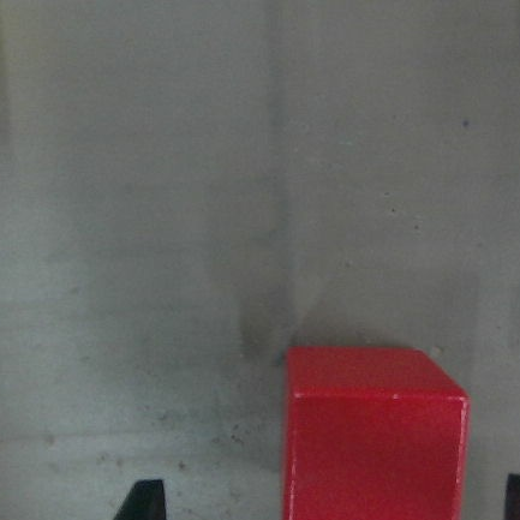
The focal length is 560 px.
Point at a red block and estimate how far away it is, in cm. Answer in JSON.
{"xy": [377, 417], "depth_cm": 14.8}
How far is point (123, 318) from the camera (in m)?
0.19
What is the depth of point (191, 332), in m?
0.19
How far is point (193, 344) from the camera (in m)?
0.19
